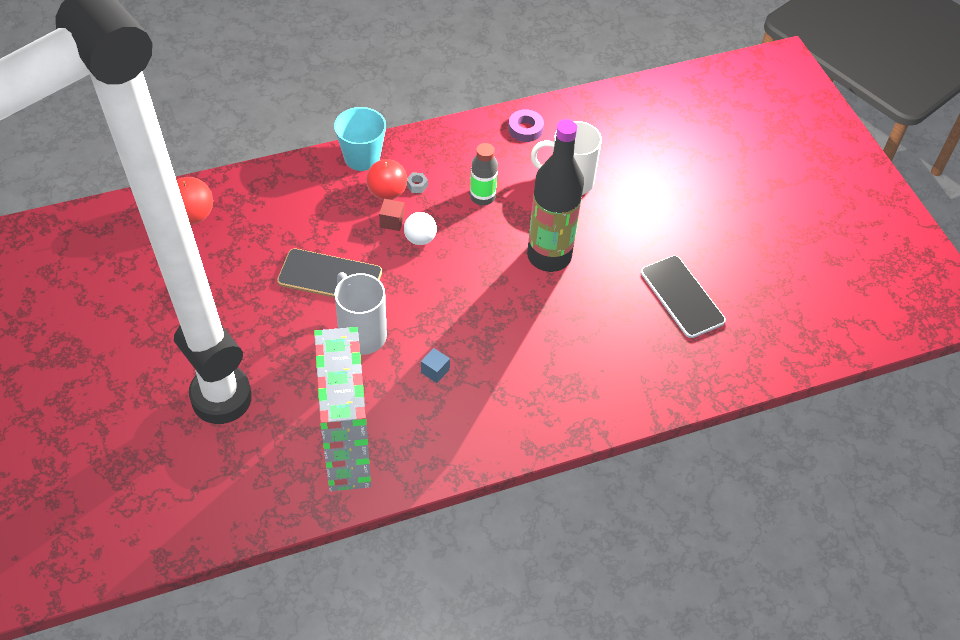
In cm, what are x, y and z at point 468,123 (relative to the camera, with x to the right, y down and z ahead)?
(-2.1, -35.9, 219.4)

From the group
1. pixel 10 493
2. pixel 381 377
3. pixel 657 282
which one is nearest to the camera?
pixel 10 493

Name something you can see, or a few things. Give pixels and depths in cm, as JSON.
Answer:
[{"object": "bottle", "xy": [483, 175], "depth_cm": 201.8}, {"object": "phone", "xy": [319, 271], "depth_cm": 197.2}]

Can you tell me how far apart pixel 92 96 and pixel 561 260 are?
176.6cm

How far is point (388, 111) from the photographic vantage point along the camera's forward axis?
10.563ft

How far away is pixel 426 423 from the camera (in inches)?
71.73

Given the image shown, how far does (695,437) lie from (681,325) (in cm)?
78.7

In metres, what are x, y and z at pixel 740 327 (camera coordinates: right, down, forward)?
(0.423, 0.012, 1.950)

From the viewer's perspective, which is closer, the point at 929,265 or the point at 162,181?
the point at 162,181

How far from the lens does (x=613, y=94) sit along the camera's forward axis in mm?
2253

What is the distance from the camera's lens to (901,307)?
6.517ft

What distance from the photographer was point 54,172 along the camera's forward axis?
3047 millimetres

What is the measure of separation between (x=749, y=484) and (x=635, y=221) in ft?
2.662

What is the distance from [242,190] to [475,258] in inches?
16.79

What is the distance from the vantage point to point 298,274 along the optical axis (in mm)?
1967

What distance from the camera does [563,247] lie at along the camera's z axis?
195.5cm

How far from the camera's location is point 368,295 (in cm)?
188.4

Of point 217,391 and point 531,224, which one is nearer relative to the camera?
point 217,391
